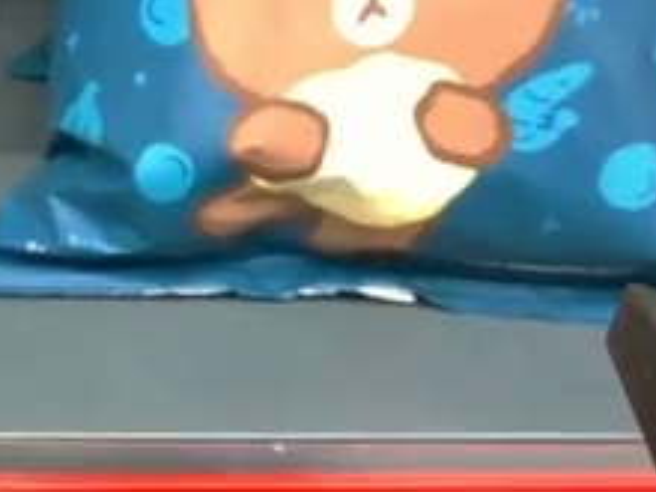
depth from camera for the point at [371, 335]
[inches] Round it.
10 in
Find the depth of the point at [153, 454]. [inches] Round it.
9 in
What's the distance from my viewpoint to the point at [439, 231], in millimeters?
263 mm
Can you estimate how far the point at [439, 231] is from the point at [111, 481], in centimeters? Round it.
11 cm
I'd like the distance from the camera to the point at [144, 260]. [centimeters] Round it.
27 cm
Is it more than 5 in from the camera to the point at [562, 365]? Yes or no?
yes
